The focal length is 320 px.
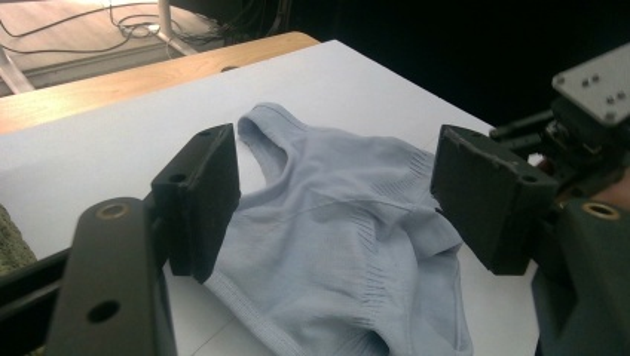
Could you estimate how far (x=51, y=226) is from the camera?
0.866 feet

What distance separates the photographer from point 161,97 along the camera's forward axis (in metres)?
0.42

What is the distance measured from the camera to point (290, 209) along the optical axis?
1.060 ft

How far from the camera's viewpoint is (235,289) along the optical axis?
0.26m

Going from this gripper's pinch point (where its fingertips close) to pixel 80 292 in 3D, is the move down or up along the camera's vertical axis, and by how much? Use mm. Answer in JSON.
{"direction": "down", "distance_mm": 23}

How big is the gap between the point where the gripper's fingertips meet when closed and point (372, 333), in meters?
0.20

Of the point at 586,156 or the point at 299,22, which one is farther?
the point at 299,22

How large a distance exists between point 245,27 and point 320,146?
1723mm

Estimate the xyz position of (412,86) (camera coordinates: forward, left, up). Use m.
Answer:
(0.599, -0.181, 0.170)

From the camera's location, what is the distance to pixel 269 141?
399 mm

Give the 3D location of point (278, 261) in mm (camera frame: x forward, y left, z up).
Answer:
(288, 32, -75)

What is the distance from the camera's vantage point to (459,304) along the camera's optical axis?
0.30 meters

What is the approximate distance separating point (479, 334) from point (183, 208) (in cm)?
30.0

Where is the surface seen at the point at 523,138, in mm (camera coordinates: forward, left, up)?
(290, -189, 36)

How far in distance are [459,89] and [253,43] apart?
910 mm

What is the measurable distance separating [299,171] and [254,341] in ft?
0.63

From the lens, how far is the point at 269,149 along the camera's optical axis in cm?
39.0

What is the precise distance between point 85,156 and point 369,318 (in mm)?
314

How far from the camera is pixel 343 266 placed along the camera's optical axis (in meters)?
0.30

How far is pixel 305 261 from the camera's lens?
29.4 cm

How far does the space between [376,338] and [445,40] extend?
125.3cm

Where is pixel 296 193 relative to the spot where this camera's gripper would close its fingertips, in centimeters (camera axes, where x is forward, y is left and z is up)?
(23.5, 2.4, -2.1)

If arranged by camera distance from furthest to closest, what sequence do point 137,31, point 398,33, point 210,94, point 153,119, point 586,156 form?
point 137,31 > point 398,33 > point 210,94 > point 153,119 > point 586,156

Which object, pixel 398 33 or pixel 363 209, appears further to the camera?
pixel 398 33

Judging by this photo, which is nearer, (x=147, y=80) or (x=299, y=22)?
(x=147, y=80)

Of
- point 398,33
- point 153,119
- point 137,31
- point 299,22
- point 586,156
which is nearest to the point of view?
point 586,156

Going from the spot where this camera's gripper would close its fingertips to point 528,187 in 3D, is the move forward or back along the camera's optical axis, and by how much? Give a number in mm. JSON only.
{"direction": "back", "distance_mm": 30}
